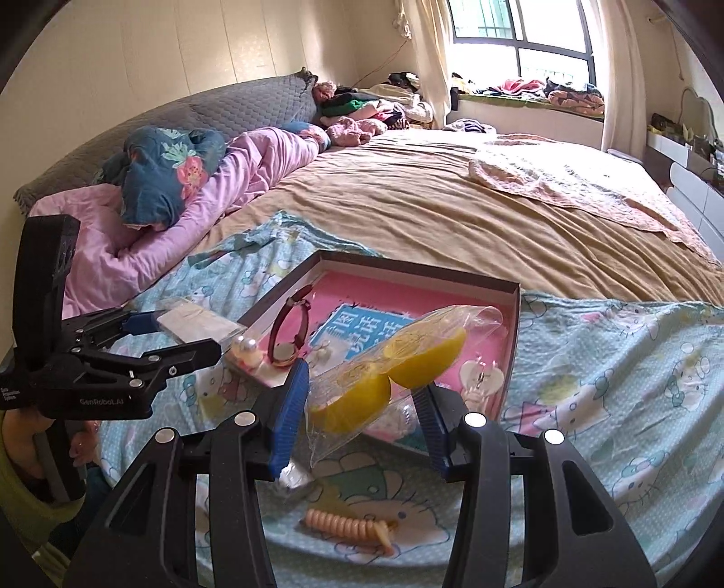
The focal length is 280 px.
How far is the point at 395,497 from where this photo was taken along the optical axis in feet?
0.592

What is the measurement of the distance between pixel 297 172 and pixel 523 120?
217.8cm

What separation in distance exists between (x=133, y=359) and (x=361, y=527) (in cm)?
19.2

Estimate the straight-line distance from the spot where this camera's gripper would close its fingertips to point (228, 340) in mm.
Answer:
104

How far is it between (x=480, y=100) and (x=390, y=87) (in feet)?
2.829

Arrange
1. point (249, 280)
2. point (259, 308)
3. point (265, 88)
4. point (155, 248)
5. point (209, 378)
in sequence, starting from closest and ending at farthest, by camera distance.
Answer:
point (209, 378)
point (259, 308)
point (249, 280)
point (155, 248)
point (265, 88)

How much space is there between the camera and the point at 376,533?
148 millimetres

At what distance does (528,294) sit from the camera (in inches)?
12.14

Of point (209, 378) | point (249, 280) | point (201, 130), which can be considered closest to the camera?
point (209, 378)

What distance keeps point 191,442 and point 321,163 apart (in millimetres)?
1237

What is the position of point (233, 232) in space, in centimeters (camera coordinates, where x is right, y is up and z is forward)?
(-34.7, 18.0, 69.4)

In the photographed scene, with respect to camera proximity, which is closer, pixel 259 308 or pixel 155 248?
pixel 259 308

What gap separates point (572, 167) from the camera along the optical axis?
68.1cm

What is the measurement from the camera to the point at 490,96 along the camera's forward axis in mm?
1854

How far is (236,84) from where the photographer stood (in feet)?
4.356

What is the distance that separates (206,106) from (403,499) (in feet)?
6.049

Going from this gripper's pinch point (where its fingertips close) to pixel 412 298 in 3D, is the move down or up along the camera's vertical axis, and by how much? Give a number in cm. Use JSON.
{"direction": "up", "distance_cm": 3.6}

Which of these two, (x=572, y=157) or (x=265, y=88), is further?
(x=265, y=88)

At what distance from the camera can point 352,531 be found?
153mm

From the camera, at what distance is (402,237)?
0.492 meters

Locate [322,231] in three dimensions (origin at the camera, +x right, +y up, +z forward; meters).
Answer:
(-0.076, 0.136, 0.557)

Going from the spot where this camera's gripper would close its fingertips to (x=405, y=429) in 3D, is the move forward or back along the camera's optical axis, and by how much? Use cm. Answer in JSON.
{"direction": "forward", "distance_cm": 8.5}

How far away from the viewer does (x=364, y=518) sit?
0.170m

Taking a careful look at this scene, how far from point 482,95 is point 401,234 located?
2497 millimetres

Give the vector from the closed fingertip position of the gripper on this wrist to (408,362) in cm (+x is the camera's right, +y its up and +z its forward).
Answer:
(1.6, 1.4, -3.4)

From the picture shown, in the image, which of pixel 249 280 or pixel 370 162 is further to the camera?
pixel 370 162

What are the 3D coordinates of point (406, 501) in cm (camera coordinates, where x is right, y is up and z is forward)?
(3.7, -16.3, 17.6)
